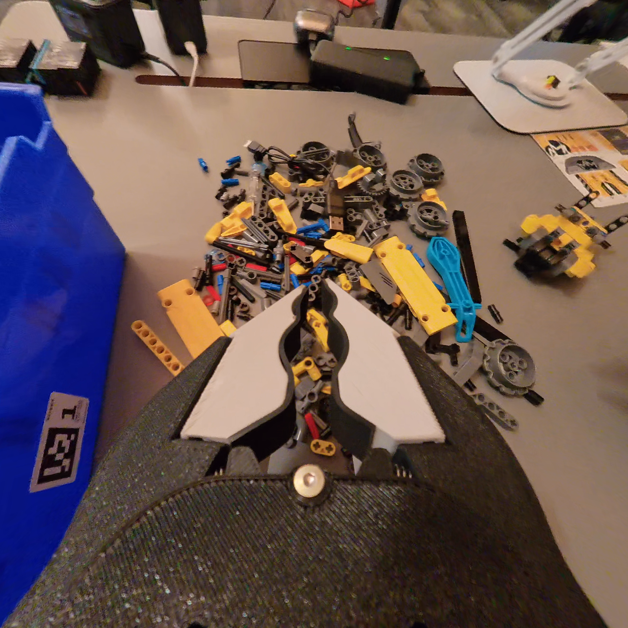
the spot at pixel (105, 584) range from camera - 1.6in.
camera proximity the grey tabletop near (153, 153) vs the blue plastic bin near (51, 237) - The blue plastic bin.
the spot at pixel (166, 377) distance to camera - 6.8in.
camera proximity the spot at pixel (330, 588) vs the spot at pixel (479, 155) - The spot at pixel (330, 588).
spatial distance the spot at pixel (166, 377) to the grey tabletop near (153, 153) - 8.7in.
